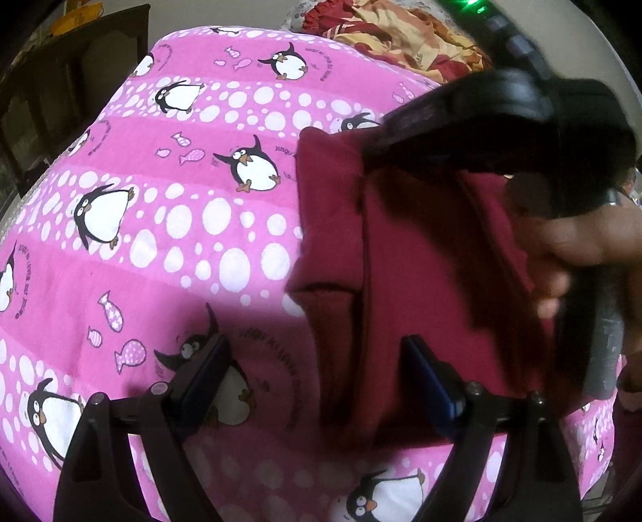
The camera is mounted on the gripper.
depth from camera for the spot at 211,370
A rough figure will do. Somewhere near 9 centimeters.
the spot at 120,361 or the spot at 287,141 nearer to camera the spot at 120,361
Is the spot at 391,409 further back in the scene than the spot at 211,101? No.
